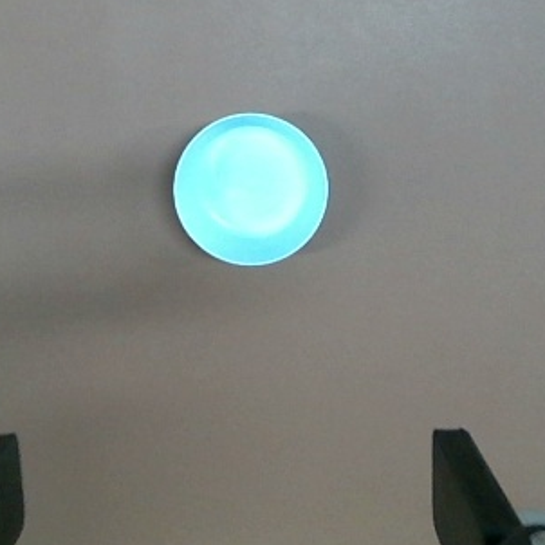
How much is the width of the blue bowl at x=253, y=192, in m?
Approximately 0.129 meters
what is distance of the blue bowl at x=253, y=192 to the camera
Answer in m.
Approximately 0.587 meters
